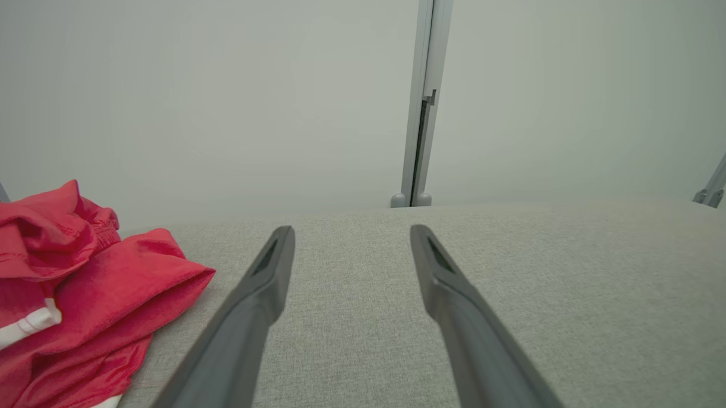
Depth order question: does point <638, 14> come after point <624, 265> going away from the camera? Return a boolean. True
How much distance lies between point <624, 265> and point <262, 145>, point to point in inches? 26.5 inches
When you look at this photo, can you tell me which of the two, point <363, 256> or point <262, 145>, is positioned farther away from the camera that took it? Point <262, 145>
Work out how far point <436, 47> is from the camera's viewpoint. (Unit: inches) 25.4 inches
the depth at point <516, 198> in inches? 33.5 inches
